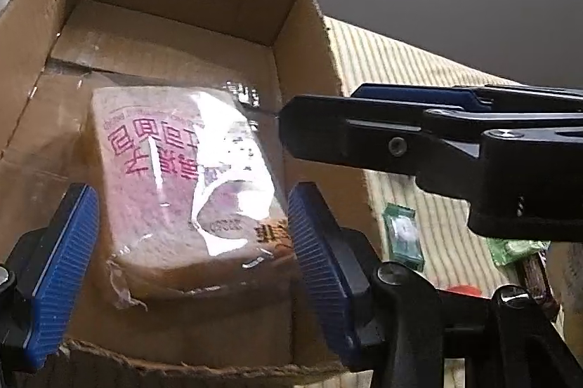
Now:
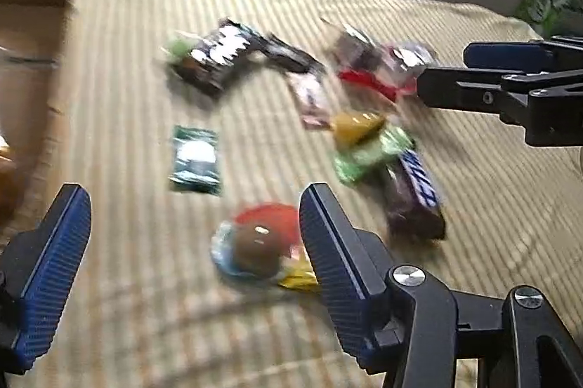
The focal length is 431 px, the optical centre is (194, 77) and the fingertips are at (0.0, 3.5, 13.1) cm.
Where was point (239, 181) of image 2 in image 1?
[434, 260]
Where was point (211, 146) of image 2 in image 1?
[412, 224]
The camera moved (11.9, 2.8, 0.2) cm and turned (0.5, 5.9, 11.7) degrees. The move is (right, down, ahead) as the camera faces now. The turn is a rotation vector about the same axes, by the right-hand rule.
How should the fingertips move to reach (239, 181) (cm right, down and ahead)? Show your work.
Match in image 1: (434, 260)
Lens distortion: too large to triangulate
Depth ≈ 22.9 cm
Right of the camera ≈ 2.5 cm
Down from the camera ≈ 5.7 cm
Offset = (right, down, depth) - fingertips = (2.5, 5.7, 22.9) - (0.0, 3.5, 13.1) = (2.5, 2.2, 9.8) cm
Would closing now pinch that exact spot? no
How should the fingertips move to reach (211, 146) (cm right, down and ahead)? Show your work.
Match in image 1: (412, 224)
Lens distortion: too large to triangulate
Depth ≈ 24.5 cm
Right of the camera = (x - centre x) * depth / focal length = (211 - 194) * 24.5 / 431 = 1.0 cm
Down from the camera = (y - centre y) * depth / focal length = (146 - 77) * 24.5 / 431 = 3.9 cm
Offset = (right, down, depth) - fingertips = (1.0, 3.9, 24.5) - (0.0, 3.5, 13.1) = (1.0, 0.4, 11.4) cm
Would closing now pinch that exact spot? no
